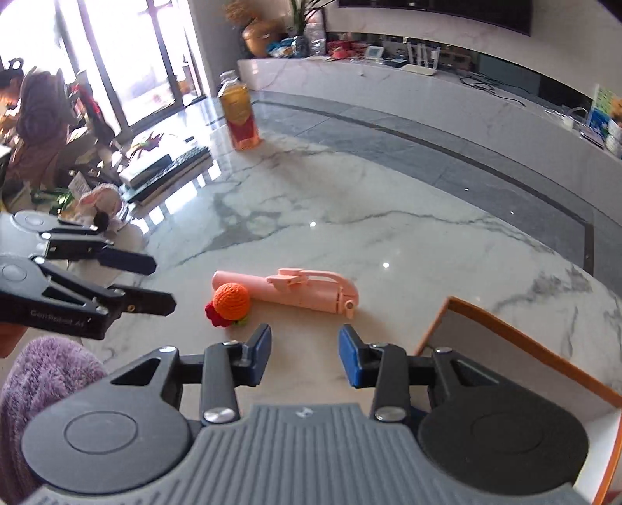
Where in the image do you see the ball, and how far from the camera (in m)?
(231,301), 0.309 m

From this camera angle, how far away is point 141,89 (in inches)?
79.03

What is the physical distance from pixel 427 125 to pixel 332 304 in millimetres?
1551

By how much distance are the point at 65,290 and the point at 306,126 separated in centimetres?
166.2

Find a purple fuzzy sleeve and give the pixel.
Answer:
(43,381)

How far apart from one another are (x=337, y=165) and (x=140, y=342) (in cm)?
44.1

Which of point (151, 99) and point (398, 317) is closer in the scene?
point (398, 317)

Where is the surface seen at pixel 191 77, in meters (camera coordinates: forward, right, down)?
(2.293, -1.115, -1.821)

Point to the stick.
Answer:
[296, 291]

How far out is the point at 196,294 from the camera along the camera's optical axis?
1.211 feet

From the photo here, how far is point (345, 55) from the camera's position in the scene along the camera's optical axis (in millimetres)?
1584

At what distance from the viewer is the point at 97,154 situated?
126.0 centimetres

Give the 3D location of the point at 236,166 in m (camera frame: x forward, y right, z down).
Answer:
(0.568, -0.142, -0.198)

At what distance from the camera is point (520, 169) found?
1.12 m

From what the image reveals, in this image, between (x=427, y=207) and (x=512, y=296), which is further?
(x=427, y=207)

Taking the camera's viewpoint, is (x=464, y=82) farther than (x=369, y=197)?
Yes

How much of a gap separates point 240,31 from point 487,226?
8.464 ft

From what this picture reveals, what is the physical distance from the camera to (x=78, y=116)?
1.16m

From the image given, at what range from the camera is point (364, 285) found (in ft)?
1.14

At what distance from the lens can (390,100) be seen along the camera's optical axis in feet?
4.88
